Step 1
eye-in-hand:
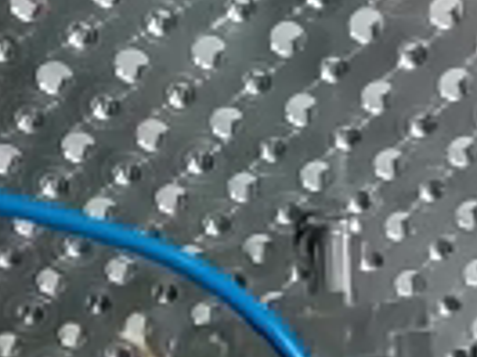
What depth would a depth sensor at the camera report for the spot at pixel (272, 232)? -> 30.0 cm
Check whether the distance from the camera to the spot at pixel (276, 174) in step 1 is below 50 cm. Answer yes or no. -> yes
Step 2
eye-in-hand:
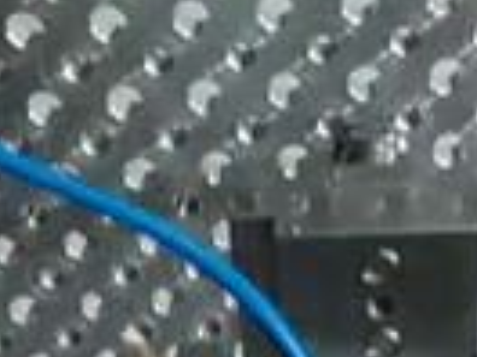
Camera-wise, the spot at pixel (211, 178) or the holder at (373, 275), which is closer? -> the holder at (373, 275)
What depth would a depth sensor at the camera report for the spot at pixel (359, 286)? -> 15.5 cm
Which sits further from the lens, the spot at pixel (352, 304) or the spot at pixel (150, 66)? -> the spot at pixel (150, 66)
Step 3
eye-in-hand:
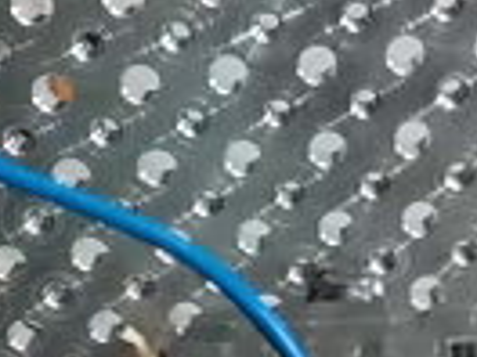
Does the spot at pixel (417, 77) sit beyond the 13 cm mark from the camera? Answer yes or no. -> yes
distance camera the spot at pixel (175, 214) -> 25.9 cm
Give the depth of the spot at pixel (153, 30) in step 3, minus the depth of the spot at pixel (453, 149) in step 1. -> -4.3 cm
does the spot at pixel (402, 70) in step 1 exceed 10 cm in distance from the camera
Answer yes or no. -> yes
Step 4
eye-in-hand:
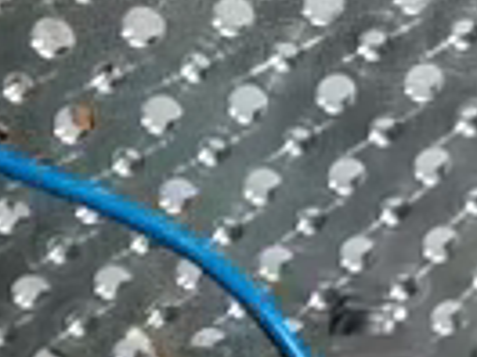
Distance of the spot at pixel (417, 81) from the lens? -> 24.1 cm
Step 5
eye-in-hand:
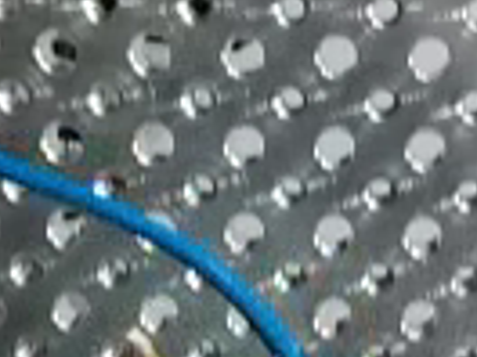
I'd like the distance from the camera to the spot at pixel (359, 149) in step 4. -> 24.8 cm
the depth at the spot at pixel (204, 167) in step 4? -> 25.2 cm
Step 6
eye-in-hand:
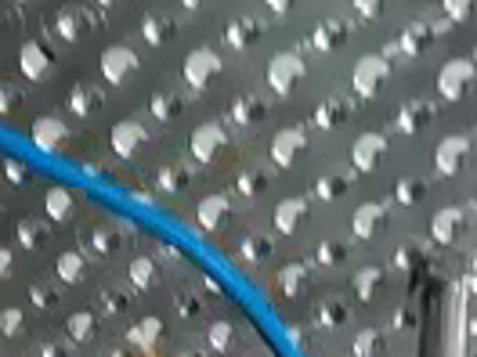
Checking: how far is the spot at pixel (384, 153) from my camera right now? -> 26.0 cm
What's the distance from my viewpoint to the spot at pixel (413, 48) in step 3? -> 24.0 cm
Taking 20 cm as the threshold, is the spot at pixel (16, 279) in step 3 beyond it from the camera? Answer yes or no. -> yes
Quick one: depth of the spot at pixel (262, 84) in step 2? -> 26.8 cm
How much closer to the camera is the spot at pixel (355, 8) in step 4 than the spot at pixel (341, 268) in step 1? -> 4.7 cm
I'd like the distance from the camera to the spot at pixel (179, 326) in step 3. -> 26.9 cm
